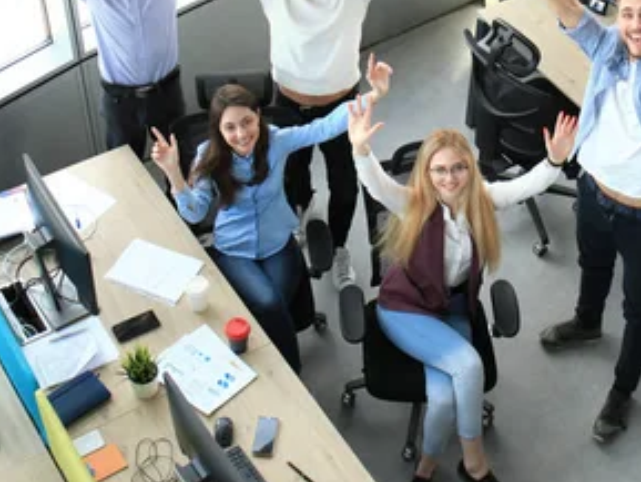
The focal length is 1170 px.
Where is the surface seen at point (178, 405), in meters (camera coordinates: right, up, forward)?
(-0.37, -0.43, 3.18)

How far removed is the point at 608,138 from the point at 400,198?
30.1 inches

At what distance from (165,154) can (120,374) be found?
32.3 inches

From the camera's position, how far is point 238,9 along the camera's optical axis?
5.75 m

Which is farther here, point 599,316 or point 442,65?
point 442,65

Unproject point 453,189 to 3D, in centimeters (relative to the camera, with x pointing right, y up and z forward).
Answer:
(46, 17, 400)

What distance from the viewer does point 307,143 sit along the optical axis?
4.39m

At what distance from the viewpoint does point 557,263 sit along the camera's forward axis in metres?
5.35

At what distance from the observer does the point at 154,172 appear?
17.7 ft

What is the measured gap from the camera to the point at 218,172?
4306mm

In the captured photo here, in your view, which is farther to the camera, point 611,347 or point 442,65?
point 442,65

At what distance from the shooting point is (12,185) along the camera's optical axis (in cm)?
539

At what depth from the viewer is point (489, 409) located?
15.4 feet

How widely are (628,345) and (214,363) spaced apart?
5.23ft

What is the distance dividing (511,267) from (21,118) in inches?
90.0

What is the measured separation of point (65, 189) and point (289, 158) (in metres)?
0.97

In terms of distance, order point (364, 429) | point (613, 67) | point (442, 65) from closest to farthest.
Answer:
point (613, 67)
point (364, 429)
point (442, 65)

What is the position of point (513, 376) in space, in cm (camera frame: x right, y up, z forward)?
(80, -56, 489)

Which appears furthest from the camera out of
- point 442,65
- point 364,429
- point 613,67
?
point 442,65

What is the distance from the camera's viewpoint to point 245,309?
412 cm

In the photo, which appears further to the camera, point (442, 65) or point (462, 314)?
point (442, 65)

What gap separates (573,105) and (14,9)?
2.51 metres

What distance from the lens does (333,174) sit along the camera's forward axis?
5.03 metres
